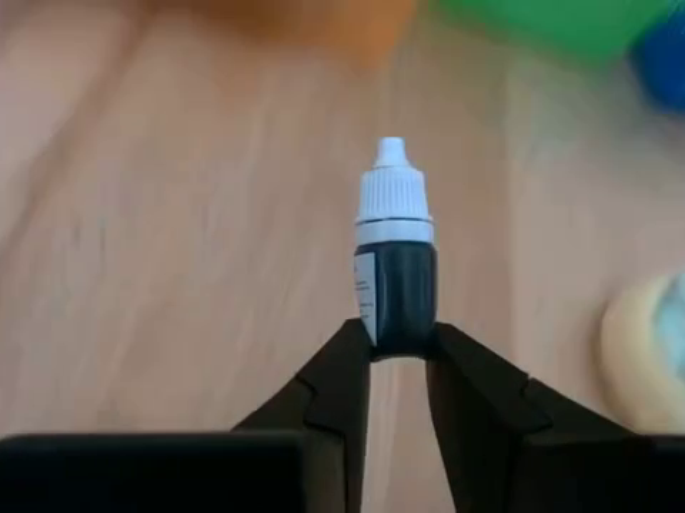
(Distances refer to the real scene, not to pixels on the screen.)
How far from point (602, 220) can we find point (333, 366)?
0.194m

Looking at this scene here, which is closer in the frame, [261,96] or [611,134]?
[261,96]

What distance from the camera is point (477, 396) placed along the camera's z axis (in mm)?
70

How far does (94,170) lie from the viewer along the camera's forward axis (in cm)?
16.9

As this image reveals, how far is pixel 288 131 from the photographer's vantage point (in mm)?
199

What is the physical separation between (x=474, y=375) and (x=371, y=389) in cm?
8.5

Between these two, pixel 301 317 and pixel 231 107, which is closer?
pixel 301 317

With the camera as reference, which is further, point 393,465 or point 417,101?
point 417,101

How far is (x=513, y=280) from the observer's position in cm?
19.1

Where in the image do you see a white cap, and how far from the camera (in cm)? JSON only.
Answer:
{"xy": [393, 194], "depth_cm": 10.4}

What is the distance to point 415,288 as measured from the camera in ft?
0.323

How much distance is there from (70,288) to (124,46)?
0.374ft

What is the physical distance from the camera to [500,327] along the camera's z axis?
17.8 centimetres

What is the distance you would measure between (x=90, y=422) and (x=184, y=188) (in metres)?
0.085

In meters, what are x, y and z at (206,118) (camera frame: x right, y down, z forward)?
(-0.057, -0.057, 0.192)

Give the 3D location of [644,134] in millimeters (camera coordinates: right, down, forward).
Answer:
(175, -71, 261)

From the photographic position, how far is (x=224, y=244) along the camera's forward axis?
167mm

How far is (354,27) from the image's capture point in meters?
0.231
